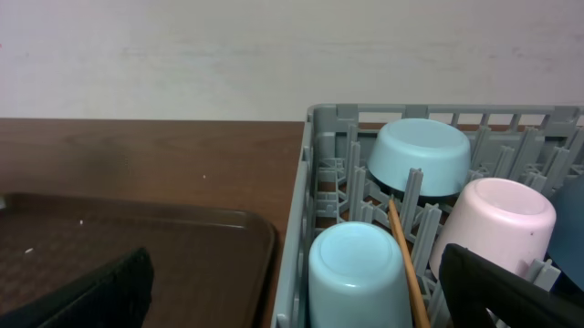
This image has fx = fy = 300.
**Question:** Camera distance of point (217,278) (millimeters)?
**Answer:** Approx. 286 mm.

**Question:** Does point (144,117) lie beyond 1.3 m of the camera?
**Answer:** No.

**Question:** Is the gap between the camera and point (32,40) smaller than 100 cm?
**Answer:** Yes.

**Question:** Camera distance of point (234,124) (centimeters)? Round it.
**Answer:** Approx. 61 cm.

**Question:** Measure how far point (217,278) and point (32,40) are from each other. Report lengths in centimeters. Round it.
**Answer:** Approx. 66 cm.

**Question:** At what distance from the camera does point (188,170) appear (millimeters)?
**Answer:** Approx. 462 mm.

